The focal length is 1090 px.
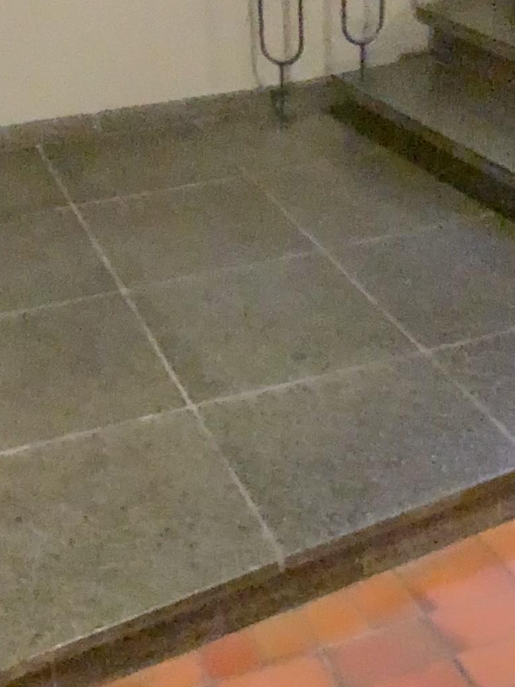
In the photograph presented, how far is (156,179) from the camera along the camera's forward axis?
11.2ft

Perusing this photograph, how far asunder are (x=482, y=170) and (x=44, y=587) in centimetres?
174

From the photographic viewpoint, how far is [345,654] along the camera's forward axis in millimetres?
1879

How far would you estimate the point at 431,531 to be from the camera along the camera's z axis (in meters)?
2.05

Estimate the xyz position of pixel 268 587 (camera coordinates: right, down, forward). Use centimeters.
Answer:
(2, 43, 192)

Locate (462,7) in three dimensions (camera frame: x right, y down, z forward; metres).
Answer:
(0.66, -1.09, 3.61)

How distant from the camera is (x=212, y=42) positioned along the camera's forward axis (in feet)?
12.4

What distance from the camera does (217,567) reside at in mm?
1869

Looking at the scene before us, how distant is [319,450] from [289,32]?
7.00 ft

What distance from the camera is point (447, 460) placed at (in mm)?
2092

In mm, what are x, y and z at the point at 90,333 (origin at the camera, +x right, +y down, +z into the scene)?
(-398, -24, 2599)

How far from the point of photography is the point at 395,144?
346 centimetres

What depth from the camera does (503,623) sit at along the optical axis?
1.92 metres

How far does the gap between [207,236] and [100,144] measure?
0.83 m

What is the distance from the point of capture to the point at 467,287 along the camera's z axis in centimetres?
270
